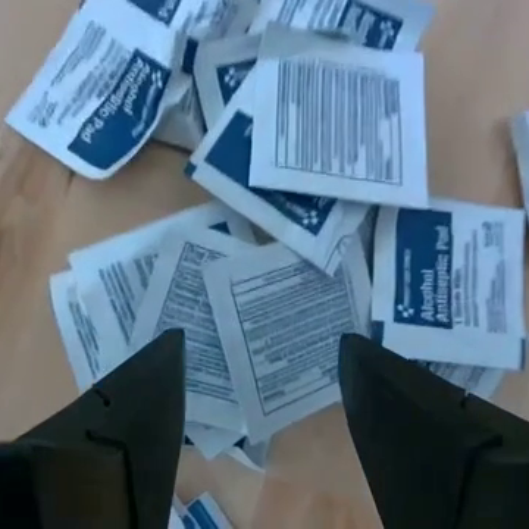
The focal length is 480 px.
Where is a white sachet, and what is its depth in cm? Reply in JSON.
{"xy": [340, 115], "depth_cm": 13.7}
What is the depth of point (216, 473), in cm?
14.9
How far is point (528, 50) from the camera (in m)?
0.157
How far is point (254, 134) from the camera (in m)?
0.132
